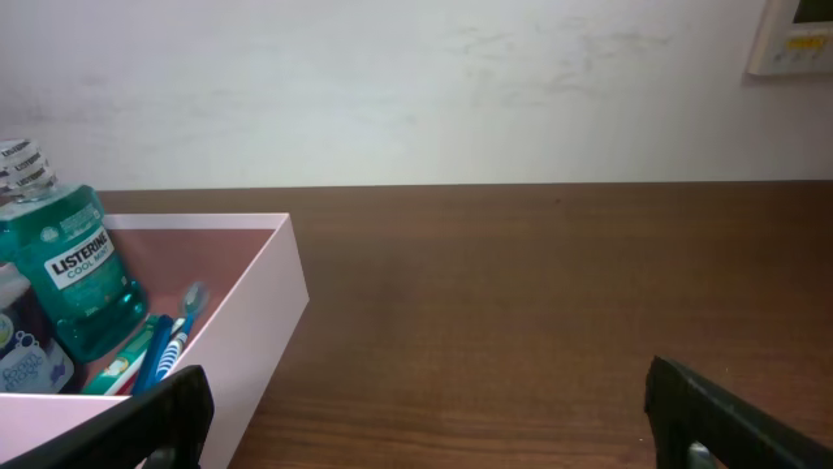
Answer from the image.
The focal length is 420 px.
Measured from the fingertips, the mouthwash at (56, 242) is 33.6 cm away.
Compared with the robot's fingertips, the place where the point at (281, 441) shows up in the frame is lower.
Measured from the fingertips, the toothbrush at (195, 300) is 36.2 cm away.
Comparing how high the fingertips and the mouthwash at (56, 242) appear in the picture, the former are lower.
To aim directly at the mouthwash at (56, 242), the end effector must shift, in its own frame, down.
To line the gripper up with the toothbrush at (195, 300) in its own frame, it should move 20.5 cm to the left and 15.0 cm down.
